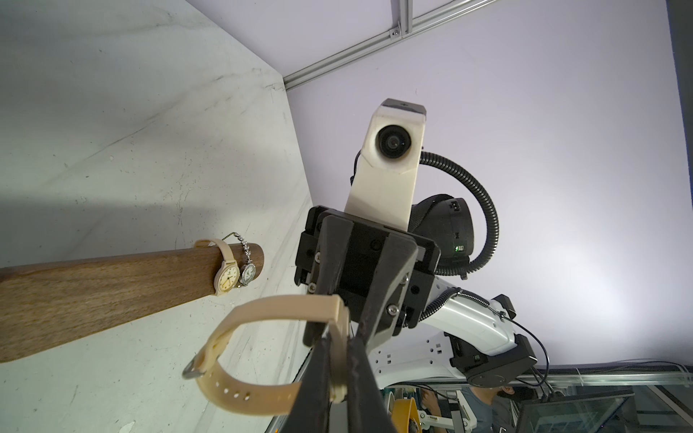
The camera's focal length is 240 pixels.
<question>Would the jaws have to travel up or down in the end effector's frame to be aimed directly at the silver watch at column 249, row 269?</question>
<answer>Down.</answer>
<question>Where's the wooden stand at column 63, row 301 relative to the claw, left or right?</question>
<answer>Left.</answer>
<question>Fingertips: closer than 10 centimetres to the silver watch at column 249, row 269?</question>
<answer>No.</answer>
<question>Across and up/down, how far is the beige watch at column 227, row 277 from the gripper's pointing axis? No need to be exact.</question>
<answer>Left by 13 centimetres, then down by 10 centimetres.</answer>
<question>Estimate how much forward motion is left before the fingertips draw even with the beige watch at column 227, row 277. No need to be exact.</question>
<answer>16 centimetres.</answer>
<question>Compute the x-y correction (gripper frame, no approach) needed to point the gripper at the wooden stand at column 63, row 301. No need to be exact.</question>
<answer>Left by 18 centimetres, then down by 3 centimetres.</answer>
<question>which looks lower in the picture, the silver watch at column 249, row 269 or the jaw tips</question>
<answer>The jaw tips.</answer>
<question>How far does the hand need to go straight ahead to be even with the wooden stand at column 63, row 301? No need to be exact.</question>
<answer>5 centimetres.</answer>
